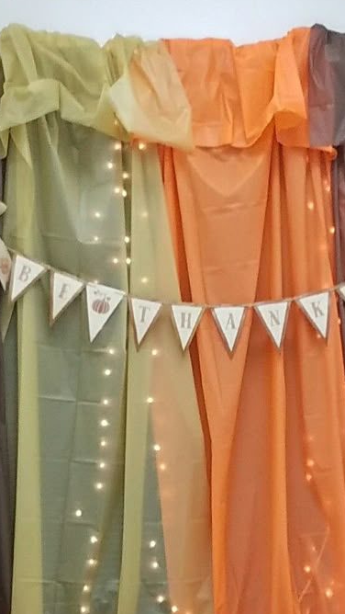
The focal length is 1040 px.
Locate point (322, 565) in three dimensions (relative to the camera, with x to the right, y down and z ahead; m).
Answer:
(0.42, 0.72, 2.88)

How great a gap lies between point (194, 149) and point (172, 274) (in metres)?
0.37

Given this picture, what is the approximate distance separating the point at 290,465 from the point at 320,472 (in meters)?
0.09

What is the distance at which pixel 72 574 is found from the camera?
285cm

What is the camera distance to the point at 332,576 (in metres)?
2.87

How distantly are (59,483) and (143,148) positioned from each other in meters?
0.97

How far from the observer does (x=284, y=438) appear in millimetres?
2928

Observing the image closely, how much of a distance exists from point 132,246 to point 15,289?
36 cm

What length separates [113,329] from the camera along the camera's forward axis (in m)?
2.94

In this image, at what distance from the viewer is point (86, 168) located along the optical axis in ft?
9.91

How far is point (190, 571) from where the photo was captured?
2.86 m

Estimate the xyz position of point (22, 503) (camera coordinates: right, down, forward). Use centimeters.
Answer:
(-41, 53, 284)

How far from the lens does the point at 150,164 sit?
3017mm

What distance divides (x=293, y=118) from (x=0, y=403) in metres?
1.14

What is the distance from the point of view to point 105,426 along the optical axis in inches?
115

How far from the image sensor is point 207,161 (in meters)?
3.03

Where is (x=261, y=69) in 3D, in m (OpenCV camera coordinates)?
(0.26, -0.69, 3.05)

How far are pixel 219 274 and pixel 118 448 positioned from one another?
0.57 m
